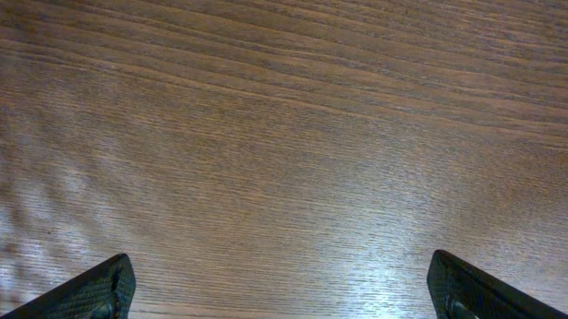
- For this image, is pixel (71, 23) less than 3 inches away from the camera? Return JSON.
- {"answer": false}
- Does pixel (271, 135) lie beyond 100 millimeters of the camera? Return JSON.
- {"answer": true}
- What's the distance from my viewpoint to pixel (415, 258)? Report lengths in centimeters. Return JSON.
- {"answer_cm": 18.6}
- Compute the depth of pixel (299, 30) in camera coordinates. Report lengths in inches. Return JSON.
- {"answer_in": 5.7}
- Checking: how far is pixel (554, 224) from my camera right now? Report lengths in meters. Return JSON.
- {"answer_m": 0.182}
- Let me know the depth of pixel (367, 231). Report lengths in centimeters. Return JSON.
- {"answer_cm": 18.0}
